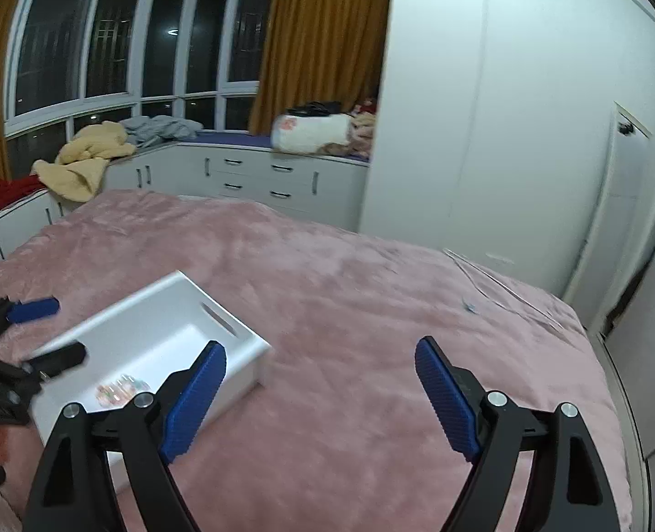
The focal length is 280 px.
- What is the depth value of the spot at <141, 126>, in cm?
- 160 centimeters
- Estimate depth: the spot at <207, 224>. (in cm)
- 61 centimeters
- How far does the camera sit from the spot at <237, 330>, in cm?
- 33 centimeters
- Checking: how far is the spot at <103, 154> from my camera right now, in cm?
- 113 centimeters
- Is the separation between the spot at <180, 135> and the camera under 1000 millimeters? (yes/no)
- no
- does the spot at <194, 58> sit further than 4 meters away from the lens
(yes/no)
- no
